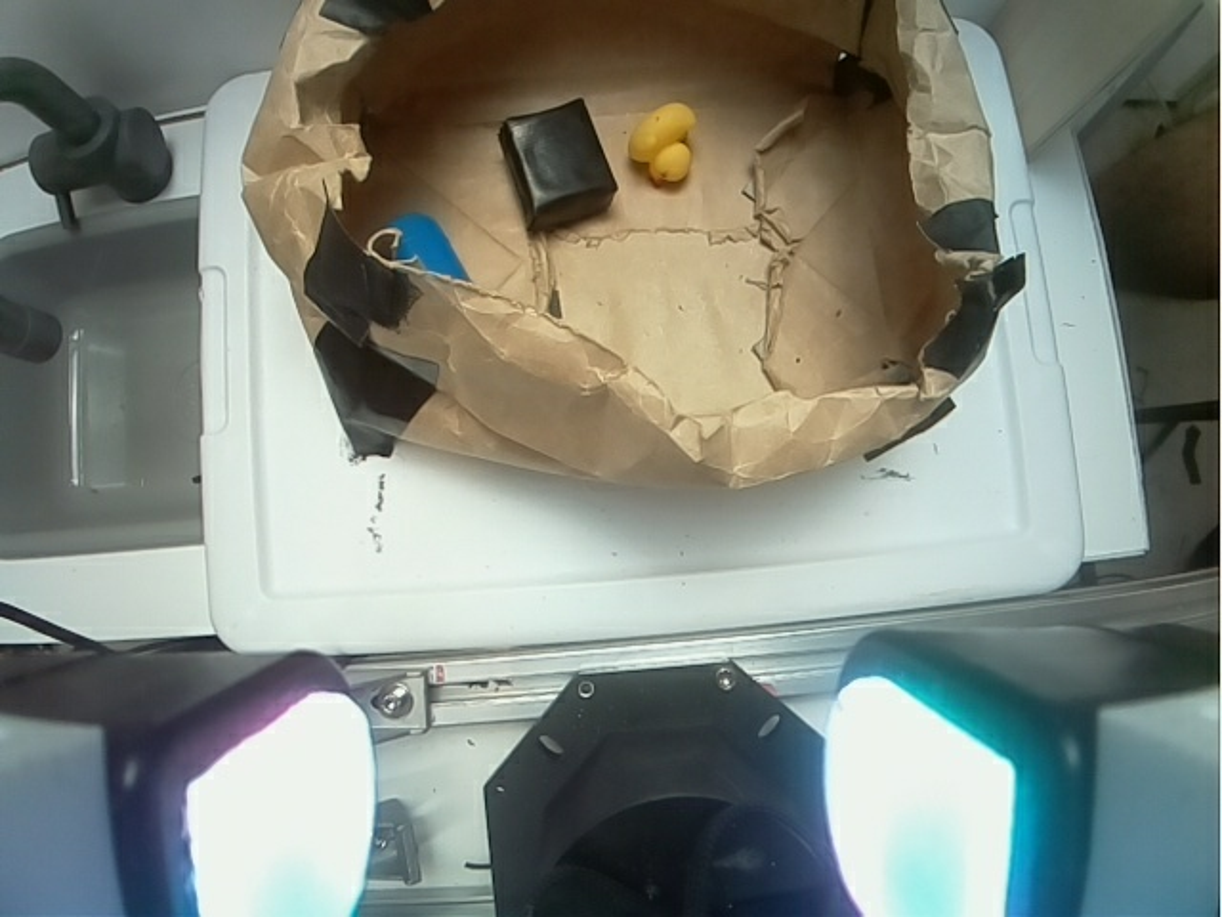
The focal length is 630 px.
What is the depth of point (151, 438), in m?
0.296
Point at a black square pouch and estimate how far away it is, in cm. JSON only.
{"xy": [558, 165], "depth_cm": 27.9}
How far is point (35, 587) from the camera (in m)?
0.291
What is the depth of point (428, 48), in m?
0.273
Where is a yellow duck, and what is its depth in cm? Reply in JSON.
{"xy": [659, 140], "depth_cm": 28.5}
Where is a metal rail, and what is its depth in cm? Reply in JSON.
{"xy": [516, 682], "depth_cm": 27.9}
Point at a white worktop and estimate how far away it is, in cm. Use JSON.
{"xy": [573, 554], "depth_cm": 28.3}
